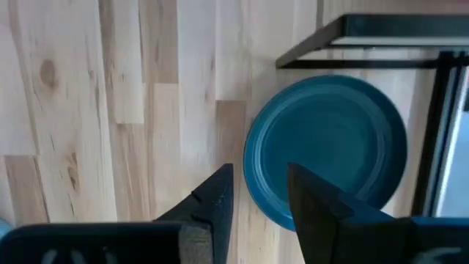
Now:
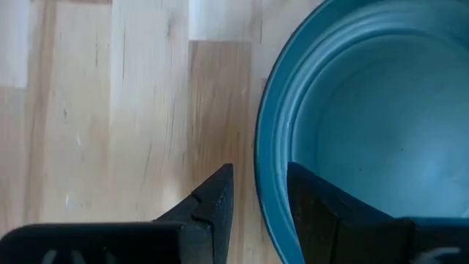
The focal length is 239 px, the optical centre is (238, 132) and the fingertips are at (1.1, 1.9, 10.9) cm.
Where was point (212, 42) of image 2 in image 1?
[226, 101]
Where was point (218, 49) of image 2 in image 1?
[229, 105]
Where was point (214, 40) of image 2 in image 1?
[227, 100]
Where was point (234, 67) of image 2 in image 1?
[237, 114]
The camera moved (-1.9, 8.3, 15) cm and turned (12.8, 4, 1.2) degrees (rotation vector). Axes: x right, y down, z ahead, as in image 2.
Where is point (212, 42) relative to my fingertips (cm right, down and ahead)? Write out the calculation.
In image 1: (226, 101)
Lens distortion: small
Corrected for the turn = (226, 101) rotated by (-12.8, -4, -1.2) degrees = (209, 155)
Parallax in y = 155 - 42 = 113 px
Pixels from centre = 155 - 132 = 23 px
Depth = (focal length * move down - pixels from centre * move ahead) / parallax = (239 * 8.3 - 23 * 15) / 113 = (1983.7 - 345) / 113 = 1638.7 / 113 = 14.5 cm
Right of the camera = (x - centre x) * depth / focal length = (212 - 238) * 14.5 / 239 = -1.6 cm
Down from the camera = (y - centre y) * depth / focal length = (42 - 132) * 14.5 / 239 = -5.5 cm
Offset = (right, down, depth) - fingertips = (-1.6, -5.5, 14.5) - (1.1, 1.9, 10.9) = (-2.7, -7.4, 3.6) cm
Between the fingers? no
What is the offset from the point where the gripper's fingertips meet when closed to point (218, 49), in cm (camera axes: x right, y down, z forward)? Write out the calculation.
In image 1: (229, 105)
Lens distortion: small
Corrected for the turn = (229, 105) rotated by (-12.8, -4, -1.2) degrees = (212, 159)
Parallax in y = 159 - 49 = 110 px
Pixels from centre = 159 - 132 = 27 px
Depth = (focal length * move down - pixels from centre * move ahead) / parallax = (239 * 8.3 - 27 * 15) / 110 = (1983.7 - 405) / 110 = 1578.7 / 110 = 14.4 cm
Right of the camera = (x - centre x) * depth / focal length = (218 - 238) * 14.4 / 239 = -1.2 cm
Down from the camera = (y - centre y) * depth / focal length = (49 - 132) * 14.4 / 239 = -5.0 cm
Offset = (right, down, depth) - fingertips = (-1.2, -5.0, 14.4) - (1.1, 1.9, 10.9) = (-2.3, -6.9, 3.5) cm
Between the fingers? no
